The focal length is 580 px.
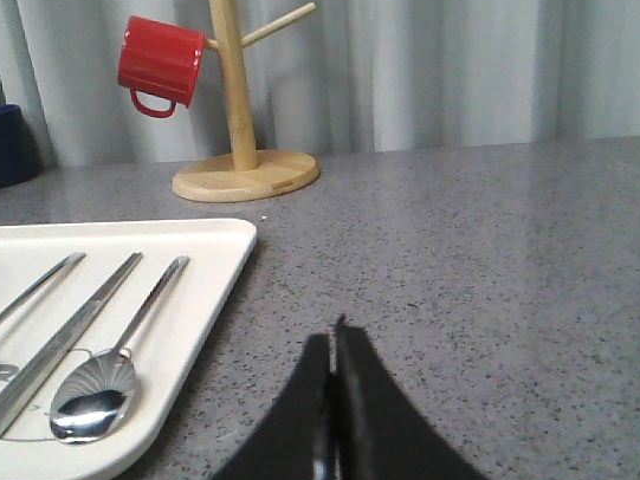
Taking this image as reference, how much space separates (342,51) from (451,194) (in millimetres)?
227

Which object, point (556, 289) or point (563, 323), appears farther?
point (556, 289)

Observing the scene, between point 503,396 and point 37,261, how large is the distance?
1.121 feet

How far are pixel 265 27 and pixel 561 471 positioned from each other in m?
0.455

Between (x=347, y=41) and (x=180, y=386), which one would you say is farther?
(x=347, y=41)

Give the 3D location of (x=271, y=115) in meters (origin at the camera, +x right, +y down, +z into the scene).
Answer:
(-0.056, -0.144, 0.665)

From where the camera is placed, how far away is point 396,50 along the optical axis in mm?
612

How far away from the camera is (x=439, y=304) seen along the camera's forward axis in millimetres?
341

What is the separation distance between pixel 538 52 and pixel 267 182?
0.318m

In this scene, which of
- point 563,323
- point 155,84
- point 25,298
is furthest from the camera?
point 155,84

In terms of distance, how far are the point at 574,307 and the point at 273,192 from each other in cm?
29.4

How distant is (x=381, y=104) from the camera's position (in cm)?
64.3

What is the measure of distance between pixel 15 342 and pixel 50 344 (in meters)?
0.029

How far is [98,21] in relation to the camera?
661mm

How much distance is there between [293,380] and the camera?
0.093 meters

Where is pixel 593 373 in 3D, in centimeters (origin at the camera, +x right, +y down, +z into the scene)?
(12.7, 6.1, 27.4)

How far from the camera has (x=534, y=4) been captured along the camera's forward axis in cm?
58.5

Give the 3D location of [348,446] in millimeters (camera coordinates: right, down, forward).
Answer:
(4, 30, 87)

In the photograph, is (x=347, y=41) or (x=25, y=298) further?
(x=347, y=41)

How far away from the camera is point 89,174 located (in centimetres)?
65.9

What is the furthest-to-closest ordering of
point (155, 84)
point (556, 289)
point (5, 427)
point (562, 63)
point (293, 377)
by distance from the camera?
1. point (562, 63)
2. point (155, 84)
3. point (556, 289)
4. point (5, 427)
5. point (293, 377)

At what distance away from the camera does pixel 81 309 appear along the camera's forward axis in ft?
1.177

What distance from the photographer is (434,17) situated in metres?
0.606
